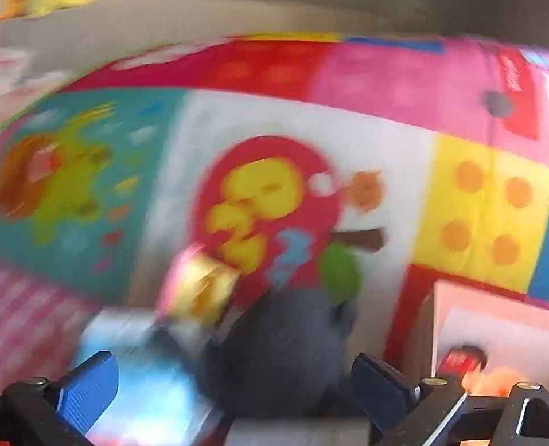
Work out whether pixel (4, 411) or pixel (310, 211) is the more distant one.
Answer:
pixel (310, 211)
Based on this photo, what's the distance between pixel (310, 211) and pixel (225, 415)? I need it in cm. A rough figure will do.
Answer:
16 cm
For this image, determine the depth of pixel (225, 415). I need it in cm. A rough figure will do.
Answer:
21 cm
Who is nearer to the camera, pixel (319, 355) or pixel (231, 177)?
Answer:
pixel (319, 355)
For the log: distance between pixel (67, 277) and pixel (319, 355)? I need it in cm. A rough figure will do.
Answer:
23 cm
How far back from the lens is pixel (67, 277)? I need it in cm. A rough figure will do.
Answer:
32 cm
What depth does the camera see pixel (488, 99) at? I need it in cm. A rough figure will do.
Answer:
30 cm
